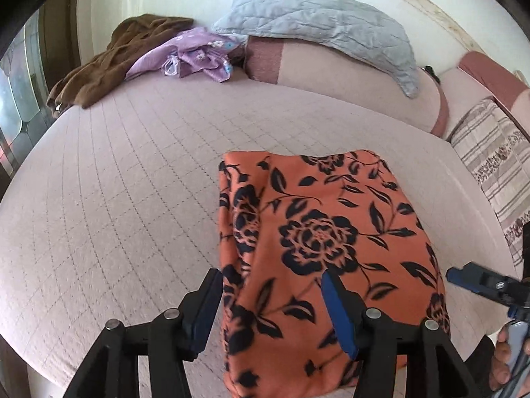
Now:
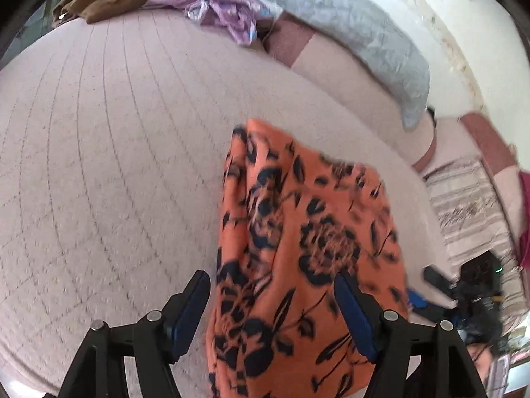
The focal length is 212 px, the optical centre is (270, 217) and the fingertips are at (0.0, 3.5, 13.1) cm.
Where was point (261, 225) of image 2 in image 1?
[240, 236]
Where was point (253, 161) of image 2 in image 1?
[230, 188]
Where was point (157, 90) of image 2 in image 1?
[158, 151]
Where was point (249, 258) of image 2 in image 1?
[241, 262]
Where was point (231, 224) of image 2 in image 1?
[224, 240]
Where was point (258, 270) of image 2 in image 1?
[244, 270]
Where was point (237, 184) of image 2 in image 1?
[226, 209]
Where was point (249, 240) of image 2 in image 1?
[236, 248]
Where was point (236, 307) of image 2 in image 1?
[233, 302]
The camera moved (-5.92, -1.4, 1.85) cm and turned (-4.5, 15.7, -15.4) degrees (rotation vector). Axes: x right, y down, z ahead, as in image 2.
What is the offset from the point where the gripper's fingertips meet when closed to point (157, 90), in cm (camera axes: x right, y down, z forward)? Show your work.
Same point in image 1: (158, 151)
Lens distortion: too large to triangulate
Estimated depth ≈ 17.9 cm
Right of the camera ≈ -12.6 cm
Down from the camera ≈ -14.2 cm
From the fingertips = (right, down, depth) - fingertips = (-12.6, -14.2, 17.9) - (0.0, 3.5, 13.1) = (-12.6, -17.7, 4.8) cm
Between the fingers? no
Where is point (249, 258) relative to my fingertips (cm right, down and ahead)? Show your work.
Same point in image 1: (241, 262)
Lens distortion: small
Corrected for the turn = (241, 262) rotated by (4.5, -15.7, 15.4) degrees = (169, 230)
Shift in x = 169 - 249 = -80 px
Pixels from centre = 169 - 270 = -101 px
Depth = (focal length · move right - pixels from centre · move ahead) / shift = (212 · (-5.92) - (-101) · 1.85) / (-80) = (-1255.04 - (-186.85)) / (-80) = -1068.19 / (-80) = 13.4 cm
Right of the camera = (x - centre x) · depth / focal length = (249 - 270) · 13.4 / 212 = -1.3 cm
Down from the camera = (y - centre y) · depth / focal length = (258 - 217) · 13.4 / 212 = 2.6 cm
From the fingertips = (right, down, depth) - fingertips = (-1.3, 2.6, 13.4) - (0.0, 3.5, 13.1) = (-1.3, -0.9, 0.3) cm
Between the fingers? maybe
